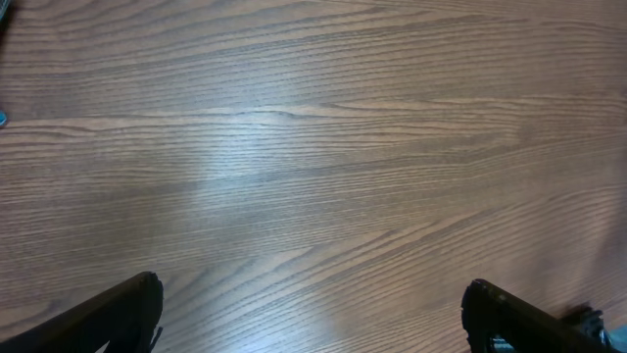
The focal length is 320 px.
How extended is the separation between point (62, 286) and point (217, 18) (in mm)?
298

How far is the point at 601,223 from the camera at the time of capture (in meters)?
0.56

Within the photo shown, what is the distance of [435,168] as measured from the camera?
0.43 meters

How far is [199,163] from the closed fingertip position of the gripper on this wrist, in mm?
263

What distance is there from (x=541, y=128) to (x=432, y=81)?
0.22m

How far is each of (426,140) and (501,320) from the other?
37.4 centimetres

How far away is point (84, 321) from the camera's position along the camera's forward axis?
6.5cm

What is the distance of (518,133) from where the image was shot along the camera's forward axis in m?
0.49

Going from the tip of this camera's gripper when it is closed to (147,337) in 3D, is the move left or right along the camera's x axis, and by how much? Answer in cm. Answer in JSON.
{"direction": "left", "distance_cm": 4.6}

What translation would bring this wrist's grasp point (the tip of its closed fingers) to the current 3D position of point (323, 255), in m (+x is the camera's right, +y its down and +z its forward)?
(0.012, 0.059, 0.280)

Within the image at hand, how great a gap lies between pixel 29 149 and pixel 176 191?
126 millimetres

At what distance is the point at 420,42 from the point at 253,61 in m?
0.23

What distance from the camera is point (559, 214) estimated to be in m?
0.52

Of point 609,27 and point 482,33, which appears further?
point 609,27

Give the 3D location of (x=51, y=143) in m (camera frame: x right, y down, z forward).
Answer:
(-0.236, -0.030, 0.282)

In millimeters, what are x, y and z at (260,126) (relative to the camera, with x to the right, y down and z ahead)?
(-59, -56, 348)

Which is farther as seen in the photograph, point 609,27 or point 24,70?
point 609,27

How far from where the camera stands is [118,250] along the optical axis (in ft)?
0.99

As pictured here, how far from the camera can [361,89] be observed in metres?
0.39

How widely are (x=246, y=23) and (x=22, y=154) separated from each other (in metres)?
0.24

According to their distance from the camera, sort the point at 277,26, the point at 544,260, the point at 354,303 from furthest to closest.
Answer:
the point at 544,260 > the point at 354,303 > the point at 277,26

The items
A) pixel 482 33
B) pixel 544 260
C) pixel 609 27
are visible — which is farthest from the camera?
pixel 609 27

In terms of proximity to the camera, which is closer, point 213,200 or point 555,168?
point 213,200

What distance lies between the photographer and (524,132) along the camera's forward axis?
49.1cm

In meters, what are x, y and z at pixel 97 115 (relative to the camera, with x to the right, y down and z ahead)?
(-0.203, -0.058, 0.295)

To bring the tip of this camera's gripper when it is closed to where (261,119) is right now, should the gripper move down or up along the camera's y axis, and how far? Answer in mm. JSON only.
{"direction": "up", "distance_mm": 97}

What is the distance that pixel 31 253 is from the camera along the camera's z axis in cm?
27.8
